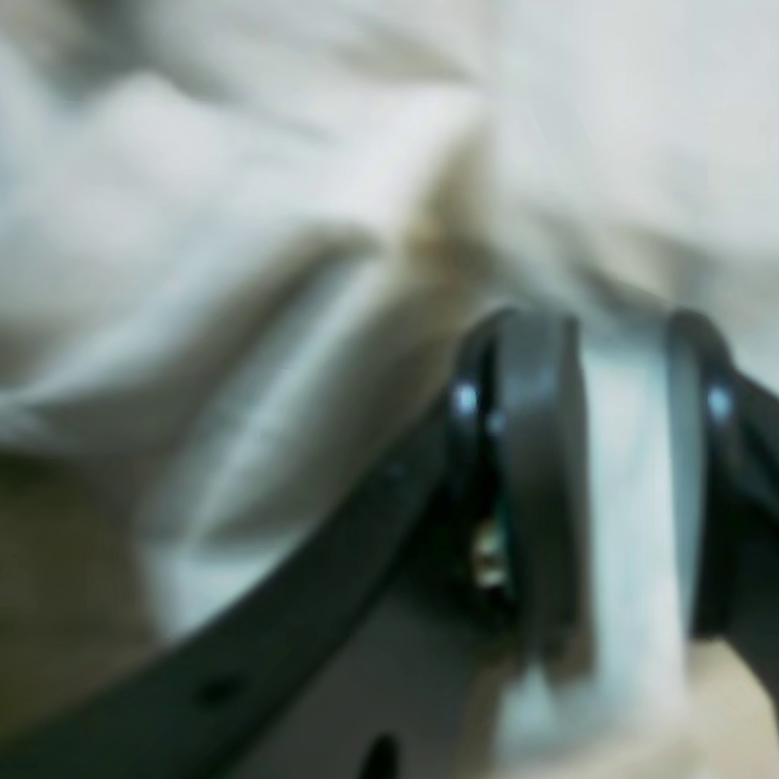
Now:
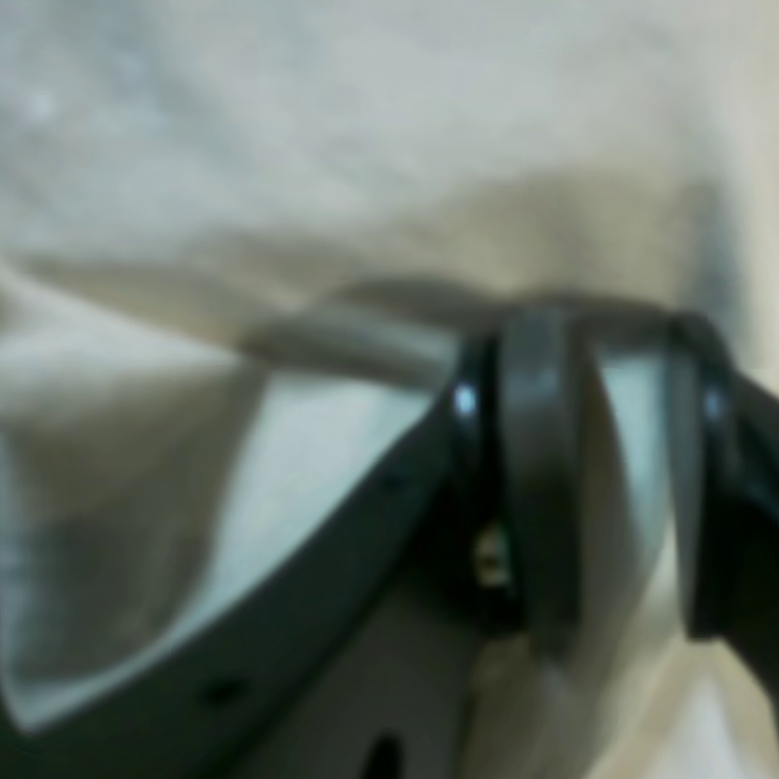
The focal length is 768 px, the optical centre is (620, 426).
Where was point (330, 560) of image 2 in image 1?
on the gripper
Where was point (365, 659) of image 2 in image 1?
on the gripper
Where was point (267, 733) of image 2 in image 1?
on the gripper
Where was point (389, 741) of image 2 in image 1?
on the gripper
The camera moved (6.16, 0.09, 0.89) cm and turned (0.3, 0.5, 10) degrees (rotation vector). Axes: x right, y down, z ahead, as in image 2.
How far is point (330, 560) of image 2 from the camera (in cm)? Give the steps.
In image 1: it moves with the camera, so can't triangulate
Depth by eye ≈ 7.2 cm
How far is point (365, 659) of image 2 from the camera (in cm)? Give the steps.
In image 1: it moves with the camera, so can't triangulate
Depth by eye ≈ 6.6 cm
